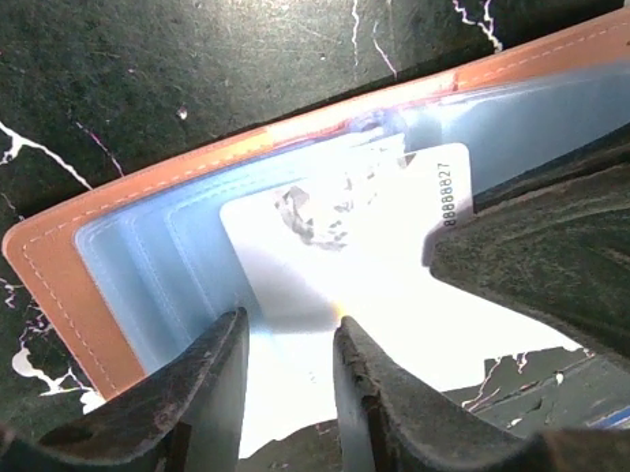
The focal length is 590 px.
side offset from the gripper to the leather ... 81 mm right.
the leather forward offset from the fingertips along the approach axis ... 44 mm.
